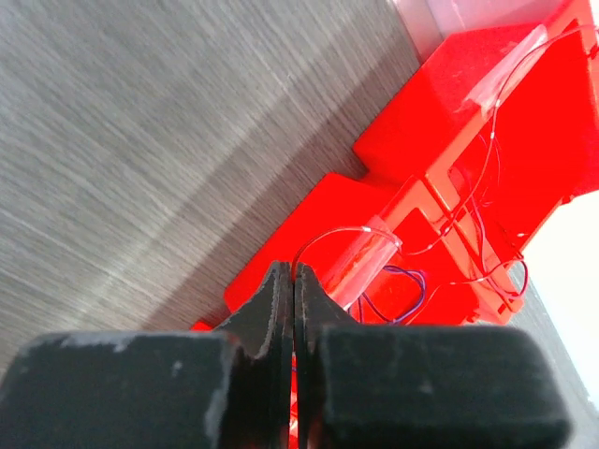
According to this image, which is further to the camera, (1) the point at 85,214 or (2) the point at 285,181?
(2) the point at 285,181

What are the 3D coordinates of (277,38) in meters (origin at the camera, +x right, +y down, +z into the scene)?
(-0.012, -0.098, 0.191)

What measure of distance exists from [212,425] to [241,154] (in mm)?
180

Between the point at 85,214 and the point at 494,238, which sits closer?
the point at 85,214

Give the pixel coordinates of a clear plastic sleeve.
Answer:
(366,263)

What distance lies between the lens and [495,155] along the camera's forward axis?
11.47 inches

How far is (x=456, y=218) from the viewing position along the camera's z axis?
17.9 cm

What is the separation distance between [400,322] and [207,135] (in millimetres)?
206

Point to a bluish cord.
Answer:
(422, 288)

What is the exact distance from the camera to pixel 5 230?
164 millimetres

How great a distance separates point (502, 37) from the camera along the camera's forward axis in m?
0.189

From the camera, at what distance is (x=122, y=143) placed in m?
0.174

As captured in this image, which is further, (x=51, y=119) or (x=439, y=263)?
(x=439, y=263)

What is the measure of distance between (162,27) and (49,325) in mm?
156

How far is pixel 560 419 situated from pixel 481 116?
0.525ft

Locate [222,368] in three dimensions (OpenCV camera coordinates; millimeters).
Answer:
(-8, 14, 36)

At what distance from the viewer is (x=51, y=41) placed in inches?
5.91

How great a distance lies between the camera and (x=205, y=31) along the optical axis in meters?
0.175

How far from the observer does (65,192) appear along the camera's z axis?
17.0 centimetres
